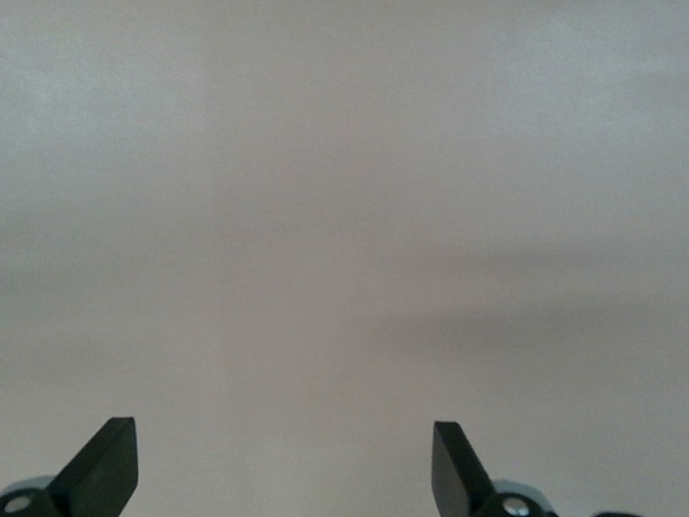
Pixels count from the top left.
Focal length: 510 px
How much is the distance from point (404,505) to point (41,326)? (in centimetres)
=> 46.6 cm.
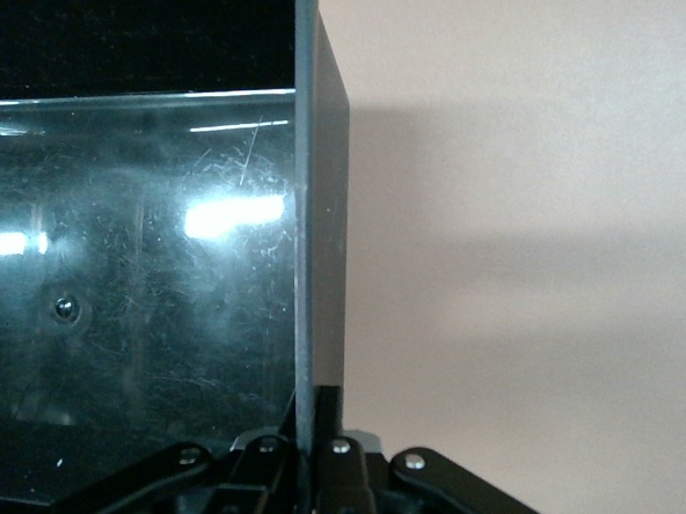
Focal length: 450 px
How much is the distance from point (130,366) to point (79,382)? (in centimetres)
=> 3.4 cm.
